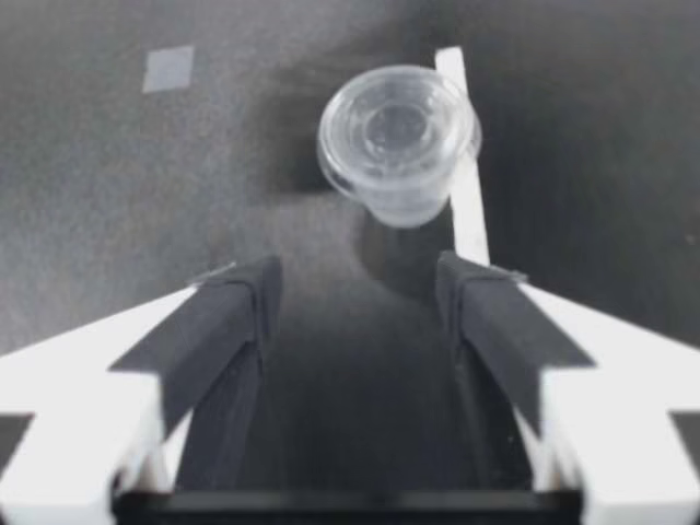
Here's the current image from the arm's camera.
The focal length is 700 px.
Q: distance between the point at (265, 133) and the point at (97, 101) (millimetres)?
~73 mm
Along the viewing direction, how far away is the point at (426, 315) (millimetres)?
It's roughly 205 mm from the lens.
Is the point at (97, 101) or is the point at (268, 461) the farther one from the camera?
The point at (97, 101), I'd say.
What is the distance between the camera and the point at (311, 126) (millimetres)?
The depth is 247 mm.
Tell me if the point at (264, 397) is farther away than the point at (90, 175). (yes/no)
No
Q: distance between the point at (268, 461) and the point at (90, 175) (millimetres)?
Around 128 mm.
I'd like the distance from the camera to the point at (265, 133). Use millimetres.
Approximately 248 mm.
